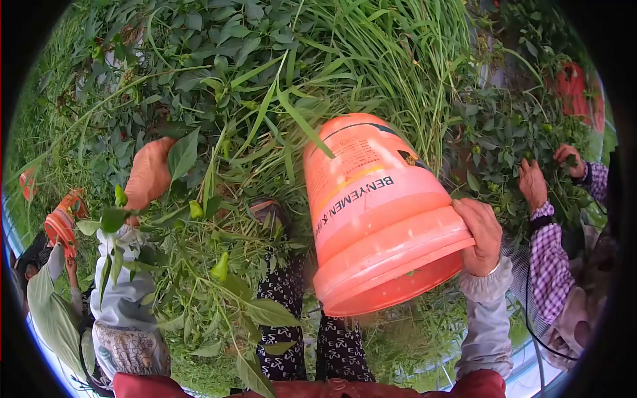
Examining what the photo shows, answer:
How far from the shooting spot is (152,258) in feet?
0.65

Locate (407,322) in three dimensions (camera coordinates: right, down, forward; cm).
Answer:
(47.4, 62.5, 79.4)

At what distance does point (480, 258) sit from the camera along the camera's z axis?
0.19 metres

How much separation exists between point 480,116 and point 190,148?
62.3 centimetres

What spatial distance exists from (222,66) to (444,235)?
1.228 ft

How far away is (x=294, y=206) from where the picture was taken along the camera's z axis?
0.68 m

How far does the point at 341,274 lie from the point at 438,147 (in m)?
0.39

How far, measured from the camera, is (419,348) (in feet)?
2.40

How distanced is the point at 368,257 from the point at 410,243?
1.98 inches

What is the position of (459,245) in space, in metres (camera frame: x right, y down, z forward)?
(0.174, 0.057, 0.191)

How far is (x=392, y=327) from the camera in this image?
2.670ft

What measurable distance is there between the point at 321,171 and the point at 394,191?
15.5 centimetres

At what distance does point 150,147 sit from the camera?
0.696 feet

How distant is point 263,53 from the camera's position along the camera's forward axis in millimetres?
320

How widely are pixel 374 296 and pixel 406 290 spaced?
0.278 feet

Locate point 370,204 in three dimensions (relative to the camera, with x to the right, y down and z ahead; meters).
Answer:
(0.077, 0.010, 0.267)

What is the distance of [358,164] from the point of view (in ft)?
1.05

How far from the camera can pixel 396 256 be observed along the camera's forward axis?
205 millimetres
